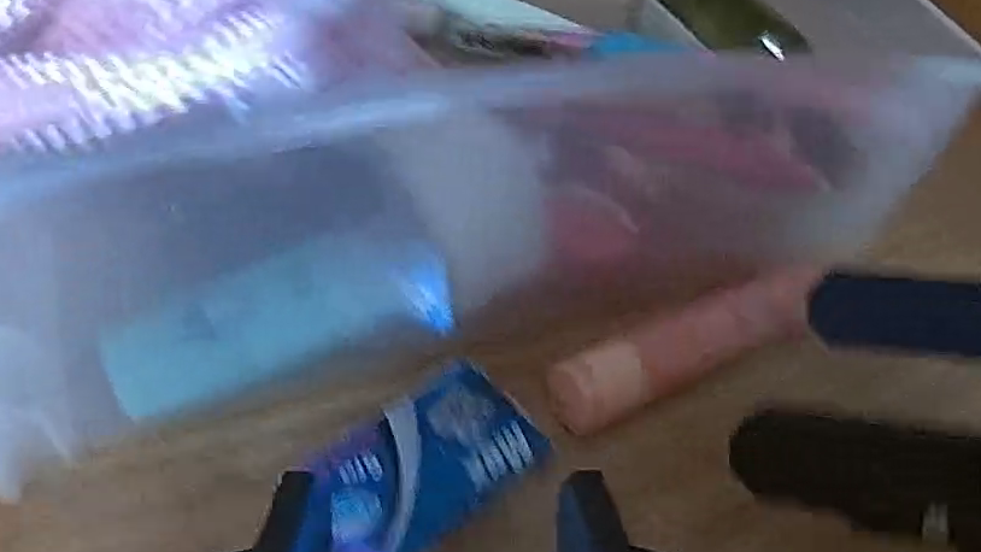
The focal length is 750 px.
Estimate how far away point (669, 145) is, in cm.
12.5
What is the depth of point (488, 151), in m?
0.11
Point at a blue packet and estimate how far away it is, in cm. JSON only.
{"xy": [416, 473], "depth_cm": 12.6}
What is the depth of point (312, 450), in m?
0.14
